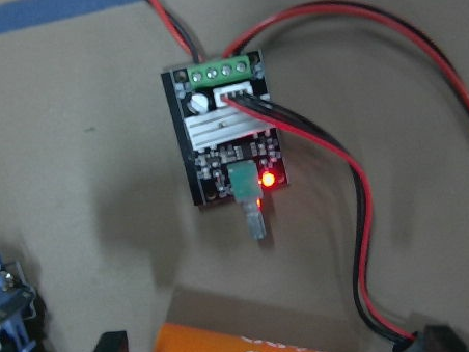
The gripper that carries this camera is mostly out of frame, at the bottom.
In camera coordinates, the single red light near (265, 181) has a depth of 0.17 m.
To aim the arm at the single red light near (265, 181), jog it 0.00 m to the left and 0.05 m up.
